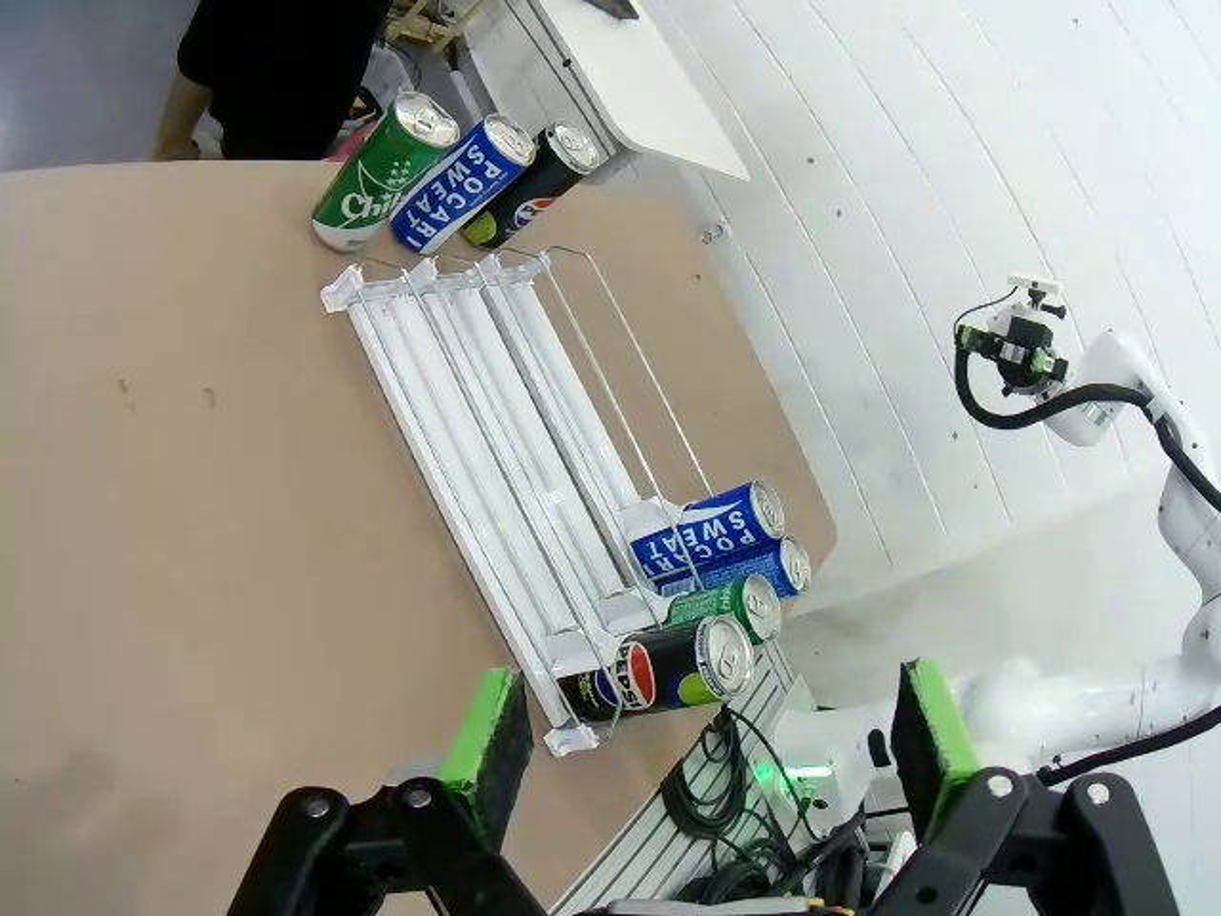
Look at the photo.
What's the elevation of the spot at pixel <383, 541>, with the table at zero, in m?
0.000 meters
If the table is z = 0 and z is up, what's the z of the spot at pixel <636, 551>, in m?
0.020 meters
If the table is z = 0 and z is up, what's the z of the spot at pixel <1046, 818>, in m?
0.363 meters
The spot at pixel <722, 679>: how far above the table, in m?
0.145 meters
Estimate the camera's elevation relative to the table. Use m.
0.381 meters
